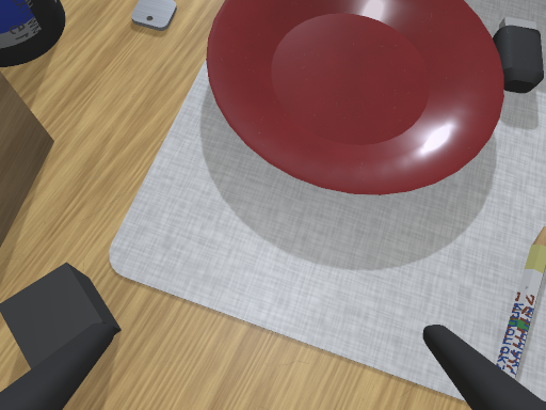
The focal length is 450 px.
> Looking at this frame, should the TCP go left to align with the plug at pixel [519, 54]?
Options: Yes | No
No
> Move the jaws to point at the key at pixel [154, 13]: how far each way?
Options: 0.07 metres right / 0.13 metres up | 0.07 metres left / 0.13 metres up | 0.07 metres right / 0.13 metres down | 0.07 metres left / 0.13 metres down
0.07 metres left / 0.13 metres up
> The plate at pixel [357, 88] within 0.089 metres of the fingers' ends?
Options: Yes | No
No
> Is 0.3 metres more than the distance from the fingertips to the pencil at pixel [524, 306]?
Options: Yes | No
Yes
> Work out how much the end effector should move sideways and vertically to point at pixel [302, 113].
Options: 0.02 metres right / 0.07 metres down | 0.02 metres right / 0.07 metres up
0.02 metres right / 0.07 metres up
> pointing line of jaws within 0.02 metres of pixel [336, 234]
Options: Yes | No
No
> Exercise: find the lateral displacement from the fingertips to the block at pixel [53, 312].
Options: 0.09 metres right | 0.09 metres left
0.09 metres left
